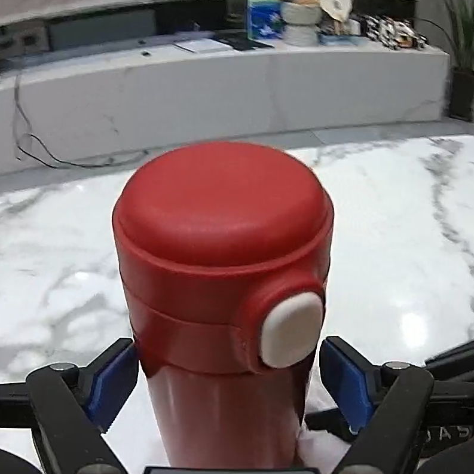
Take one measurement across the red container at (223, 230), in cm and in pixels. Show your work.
Real size ≈ 5.1 cm
Edges: (127, 303), (323, 308)
Size in the image = √((323 − 127)² + (308 − 303)²) = 196 px
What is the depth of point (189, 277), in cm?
10.1
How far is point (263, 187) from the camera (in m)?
0.11
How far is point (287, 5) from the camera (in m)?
1.49
